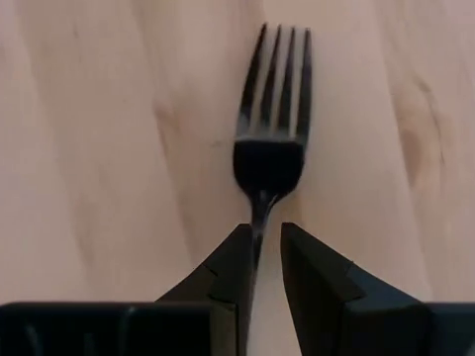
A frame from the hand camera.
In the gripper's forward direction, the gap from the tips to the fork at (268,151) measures 0.9 cm.
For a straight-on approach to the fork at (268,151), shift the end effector 0.1 cm left and 2.6 cm up.
